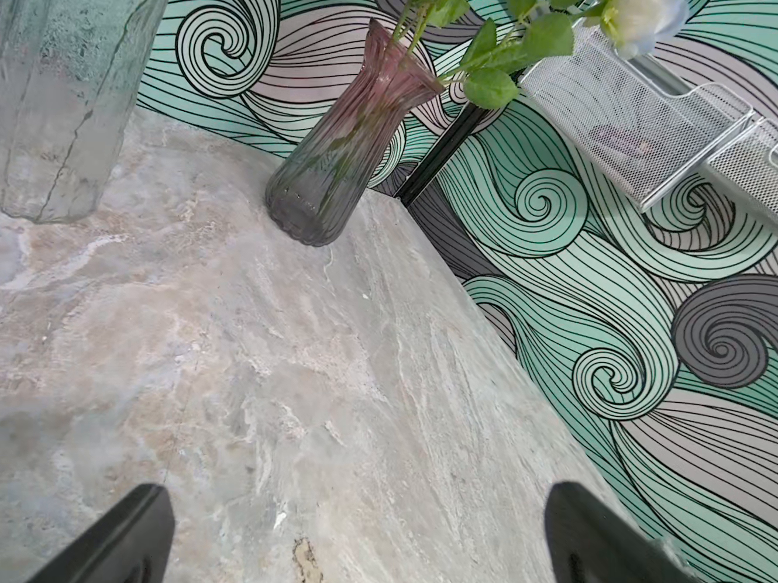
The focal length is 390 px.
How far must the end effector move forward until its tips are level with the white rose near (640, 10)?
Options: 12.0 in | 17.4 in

12.0 in

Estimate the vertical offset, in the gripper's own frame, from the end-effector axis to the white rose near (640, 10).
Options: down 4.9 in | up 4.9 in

up 4.9 in

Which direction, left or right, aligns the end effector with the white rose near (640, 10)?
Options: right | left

right

